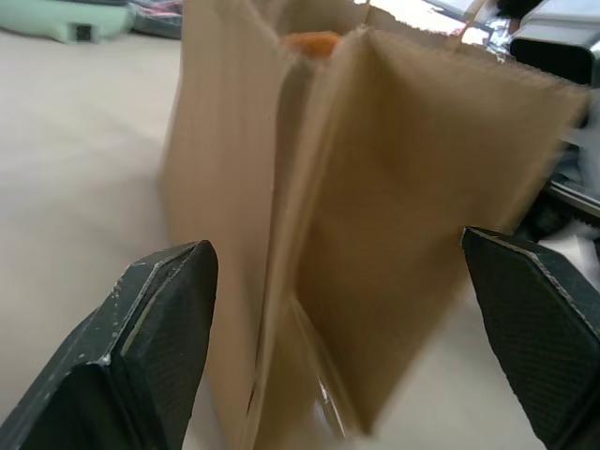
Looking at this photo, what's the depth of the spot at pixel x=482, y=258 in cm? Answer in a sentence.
The distance from the camera to the spot at pixel x=482, y=258 comes out to 8.9 centimeters.
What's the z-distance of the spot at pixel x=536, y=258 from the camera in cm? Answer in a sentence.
The distance from the camera to the spot at pixel x=536, y=258 comes out to 7.2 centimeters.
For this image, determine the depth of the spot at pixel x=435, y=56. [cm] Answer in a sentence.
The spot at pixel x=435, y=56 sits 7.9 centimeters from the camera.
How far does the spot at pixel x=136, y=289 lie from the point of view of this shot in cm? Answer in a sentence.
The spot at pixel x=136, y=289 has a depth from the camera of 6.7 centimeters.
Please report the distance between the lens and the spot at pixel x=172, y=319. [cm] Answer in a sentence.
From the lens, the spot at pixel x=172, y=319 is about 6.6 centimeters away.
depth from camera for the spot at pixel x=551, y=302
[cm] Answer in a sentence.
The camera sees the spot at pixel x=551, y=302 at a depth of 6.5 centimeters.
